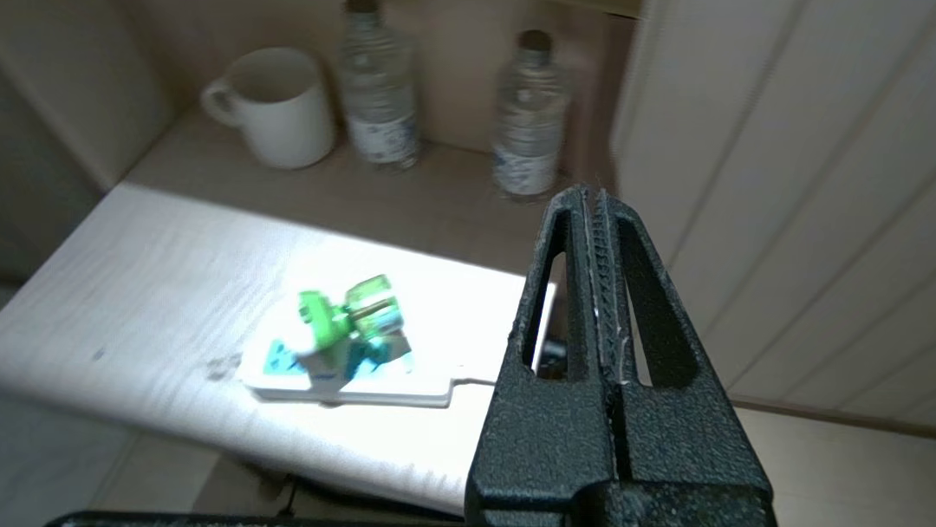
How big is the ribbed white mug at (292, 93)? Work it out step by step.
Physical size ≈ 11.4 cm
Opposite edges: (246, 140), (319, 67)
Size in pixels = √((319 - 246)² + (140 - 67)²) = 103 px
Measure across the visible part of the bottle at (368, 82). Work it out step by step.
Physical size ≈ 7.2 cm
Opposite edges: (340, 84), (413, 80)
Size in pixels = √((413 - 340)² + (84 - 80)²) = 73 px
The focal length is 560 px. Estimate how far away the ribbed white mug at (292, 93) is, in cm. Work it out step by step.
Distance from the camera = focal length × physical size / size in pixels = 560 × 11.4 / 103 = 62.0 cm
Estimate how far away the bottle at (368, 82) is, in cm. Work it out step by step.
Distance from the camera = focal length × physical size / size in pixels = 560 × 7.2 / 73 = 55.2 cm
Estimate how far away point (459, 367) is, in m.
0.520
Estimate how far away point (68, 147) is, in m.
0.548
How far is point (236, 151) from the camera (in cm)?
66.3
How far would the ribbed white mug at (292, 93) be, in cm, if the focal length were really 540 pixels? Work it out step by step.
Distance from the camera = focal length × physical size / size in pixels = 540 × 11.4 / 103 = 59.8 cm
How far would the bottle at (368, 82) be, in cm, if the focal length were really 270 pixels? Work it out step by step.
Distance from the camera = focal length × physical size / size in pixels = 270 × 7.2 / 73 = 26.6 cm
